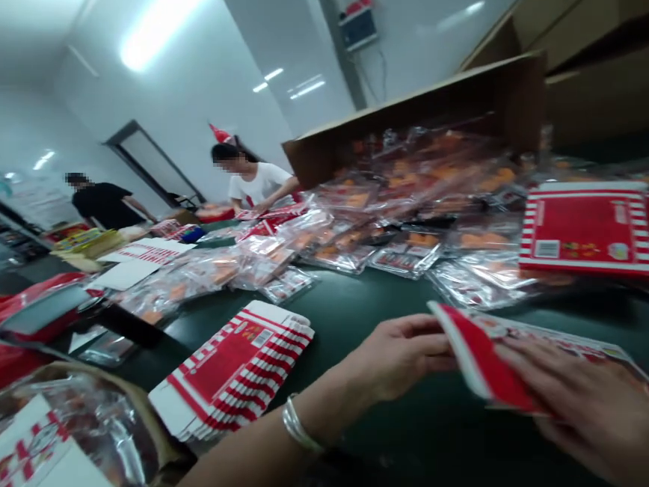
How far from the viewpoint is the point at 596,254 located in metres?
0.394

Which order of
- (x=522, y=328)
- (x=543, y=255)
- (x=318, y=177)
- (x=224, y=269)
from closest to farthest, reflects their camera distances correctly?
(x=522, y=328)
(x=543, y=255)
(x=224, y=269)
(x=318, y=177)

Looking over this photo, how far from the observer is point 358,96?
1582 millimetres

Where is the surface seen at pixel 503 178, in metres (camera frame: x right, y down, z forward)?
(0.443, -0.217, 0.634)

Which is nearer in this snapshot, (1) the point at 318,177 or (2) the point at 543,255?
(2) the point at 543,255

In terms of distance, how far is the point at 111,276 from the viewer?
113.2 cm

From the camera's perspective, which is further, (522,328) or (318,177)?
(318,177)

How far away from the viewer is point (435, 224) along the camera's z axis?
2.547 feet

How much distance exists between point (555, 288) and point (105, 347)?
3.579 ft

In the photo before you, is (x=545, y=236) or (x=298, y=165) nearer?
(x=545, y=236)

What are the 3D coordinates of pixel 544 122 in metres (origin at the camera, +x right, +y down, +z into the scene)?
(0.528, -0.392, 0.624)

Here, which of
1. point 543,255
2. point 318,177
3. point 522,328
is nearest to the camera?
point 522,328

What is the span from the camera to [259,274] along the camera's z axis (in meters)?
0.703

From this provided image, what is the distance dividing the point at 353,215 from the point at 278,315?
0.447 meters

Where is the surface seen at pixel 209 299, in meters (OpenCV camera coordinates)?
(-0.385, 0.246, 0.750)

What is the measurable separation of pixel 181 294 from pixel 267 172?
116.5 cm

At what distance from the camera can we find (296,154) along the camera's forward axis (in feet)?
2.601

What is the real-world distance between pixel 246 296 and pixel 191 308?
227 mm

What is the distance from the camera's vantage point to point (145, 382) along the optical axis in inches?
22.93

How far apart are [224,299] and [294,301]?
0.293m

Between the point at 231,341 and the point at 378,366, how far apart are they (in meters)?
0.345

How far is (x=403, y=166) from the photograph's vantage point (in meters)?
0.819

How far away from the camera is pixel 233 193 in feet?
5.783
